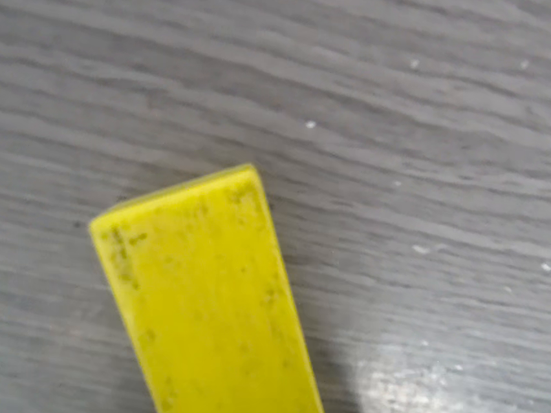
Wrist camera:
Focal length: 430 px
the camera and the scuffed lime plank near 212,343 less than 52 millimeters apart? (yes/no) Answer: no
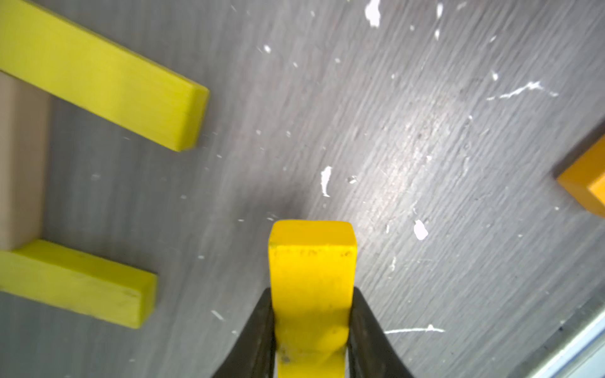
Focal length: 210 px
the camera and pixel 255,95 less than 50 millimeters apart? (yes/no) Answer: no
